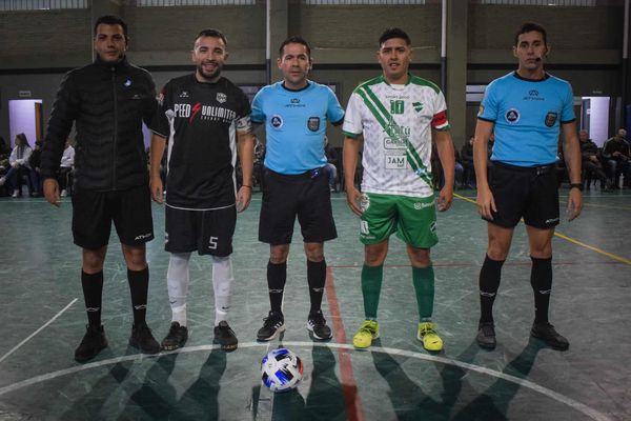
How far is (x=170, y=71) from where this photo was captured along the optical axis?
699 inches

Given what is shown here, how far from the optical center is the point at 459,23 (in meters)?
17.0

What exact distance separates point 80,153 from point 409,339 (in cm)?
232

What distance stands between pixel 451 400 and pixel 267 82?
1525 centimetres

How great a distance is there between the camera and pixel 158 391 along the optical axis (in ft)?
10.2

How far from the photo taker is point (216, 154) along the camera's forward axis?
371cm

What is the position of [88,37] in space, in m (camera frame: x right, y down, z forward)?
(-6.69, -5.10, 17.98)

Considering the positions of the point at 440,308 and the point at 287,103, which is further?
the point at 440,308

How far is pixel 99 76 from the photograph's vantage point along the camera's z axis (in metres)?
3.53

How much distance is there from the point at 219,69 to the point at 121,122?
2.19 feet

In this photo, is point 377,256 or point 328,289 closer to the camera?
point 377,256

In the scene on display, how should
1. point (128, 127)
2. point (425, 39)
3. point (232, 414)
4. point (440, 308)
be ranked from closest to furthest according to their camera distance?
point (232, 414) → point (128, 127) → point (440, 308) → point (425, 39)

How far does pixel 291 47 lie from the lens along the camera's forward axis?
378 cm

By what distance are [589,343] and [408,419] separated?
1.65 meters

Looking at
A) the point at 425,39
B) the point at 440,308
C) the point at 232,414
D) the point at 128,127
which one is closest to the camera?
the point at 232,414

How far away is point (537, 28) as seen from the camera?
3.62 metres

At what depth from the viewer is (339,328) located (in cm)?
415

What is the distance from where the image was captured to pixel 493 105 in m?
3.71

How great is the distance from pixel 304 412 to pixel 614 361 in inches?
73.9

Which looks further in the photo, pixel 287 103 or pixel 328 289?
pixel 328 289

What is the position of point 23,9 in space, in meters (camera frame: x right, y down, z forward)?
(-8.71, -5.98, 18.19)

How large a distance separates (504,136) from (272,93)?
1.48 metres

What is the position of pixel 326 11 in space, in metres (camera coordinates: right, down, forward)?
(0.32, -5.78, 17.67)
